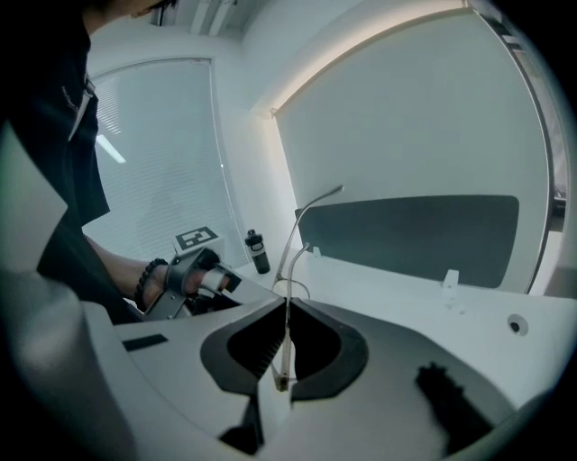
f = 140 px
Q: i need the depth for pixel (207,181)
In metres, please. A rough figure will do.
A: Pixel (207,181) sits about 0.67 metres away.
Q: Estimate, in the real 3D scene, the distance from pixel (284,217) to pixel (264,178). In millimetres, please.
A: I'd say 284 millimetres.
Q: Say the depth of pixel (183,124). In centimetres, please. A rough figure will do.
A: About 54 centimetres.
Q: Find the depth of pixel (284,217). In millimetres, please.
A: That's 913 millimetres.
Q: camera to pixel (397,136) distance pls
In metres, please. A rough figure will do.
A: It's roughly 0.38 metres from the lens.
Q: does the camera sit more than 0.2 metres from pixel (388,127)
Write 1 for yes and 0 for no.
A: 1
